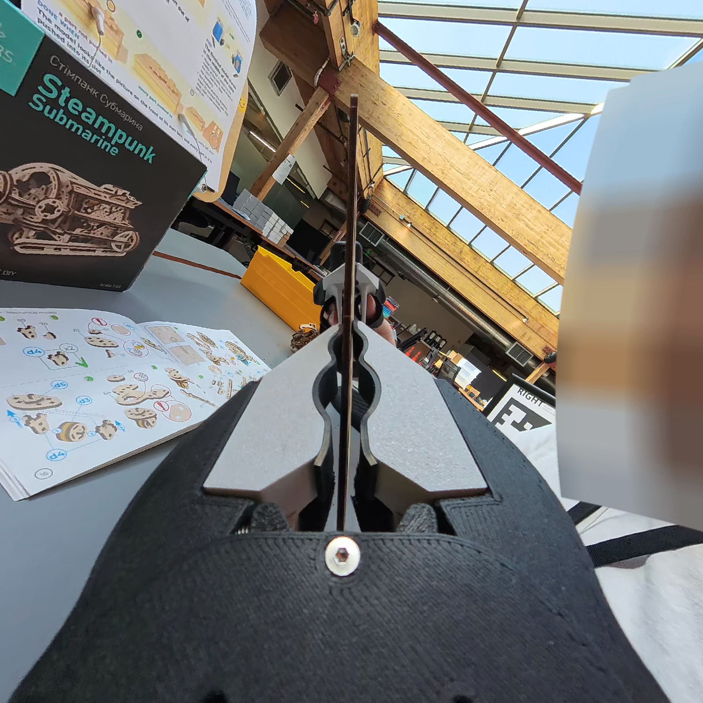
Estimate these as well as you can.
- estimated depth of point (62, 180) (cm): 22
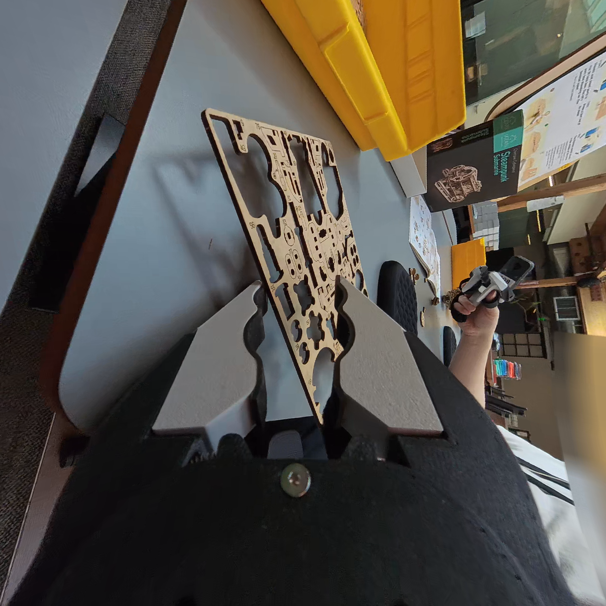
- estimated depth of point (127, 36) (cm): 15
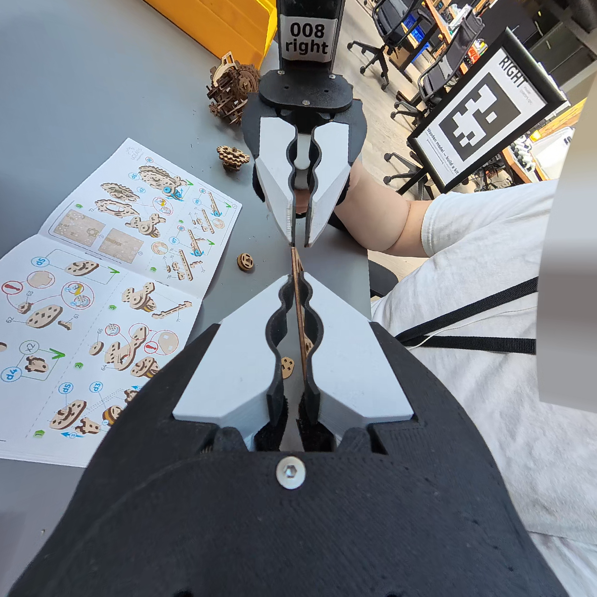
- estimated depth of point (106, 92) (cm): 29
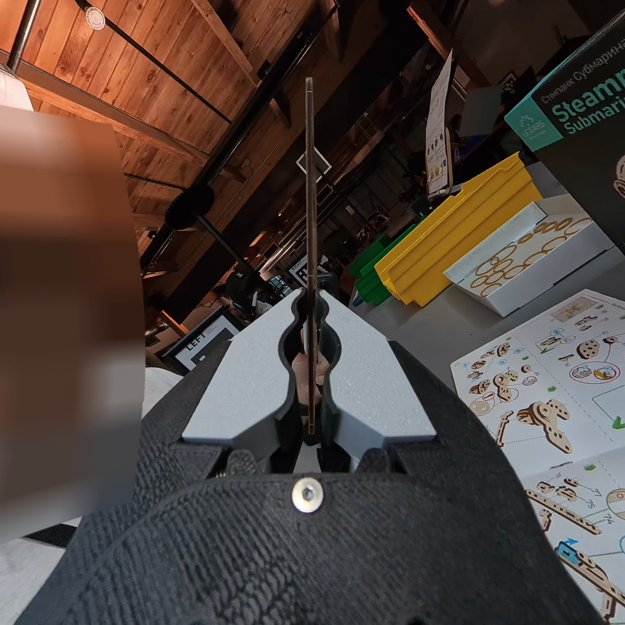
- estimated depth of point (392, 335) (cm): 52
